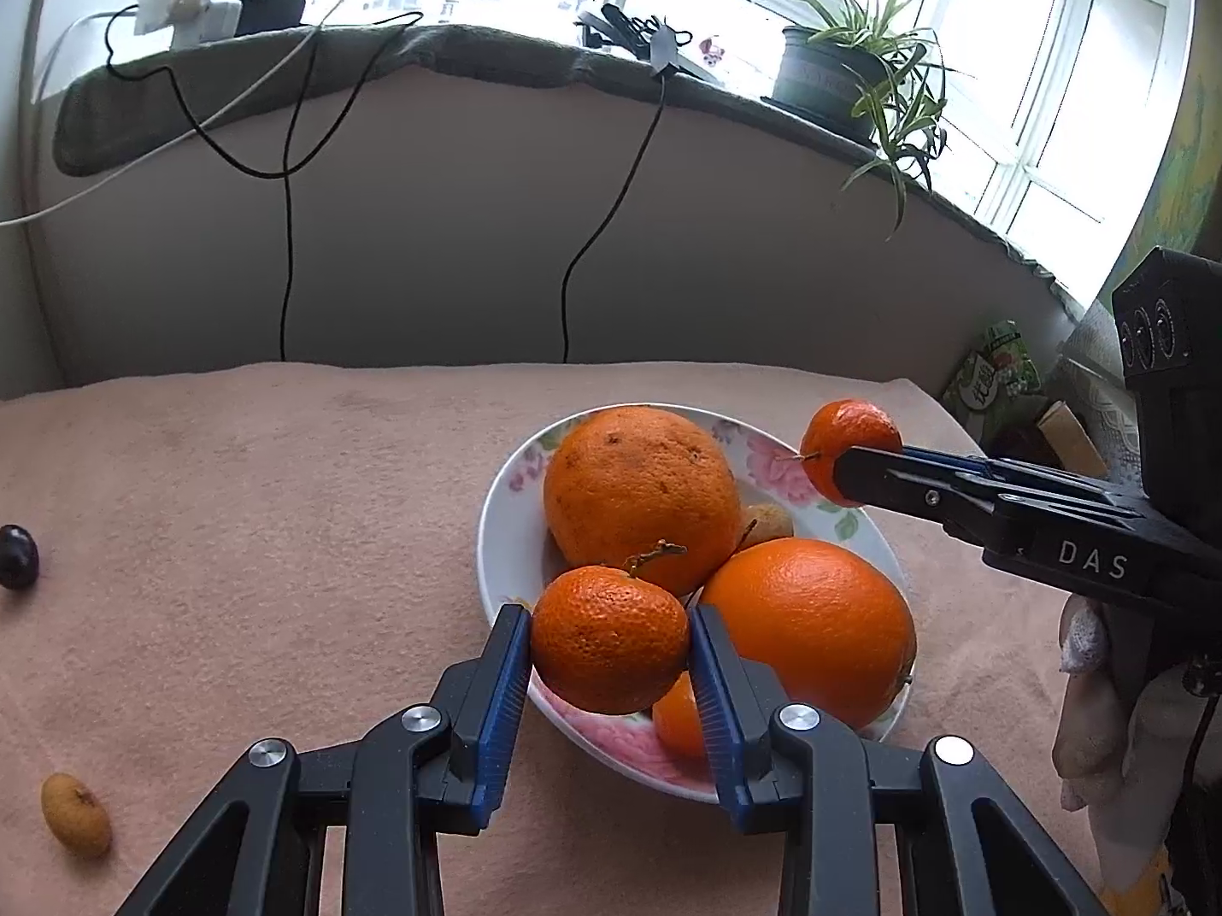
How should the flowered white plate at (502, 506) be displaced, using the camera's left/right, up/down and forward/back directions, so that it sits where the stemmed tangerine at (608, 652) is? Answer in cm. Positive means right and up and forward.
(+3.8, -2.6, -8.2)
Which way across the photo must the pink cloth at (279, 514) be dragged so that it reaches the stemmed tangerine? Answer right or left.
right
with the pink cloth at (279, 514) as reference, is the stemmed tangerine up or down in the image
down
If the stemmed tangerine is the reference, is the pink cloth at (279, 514) farther from the camera or closer?
farther
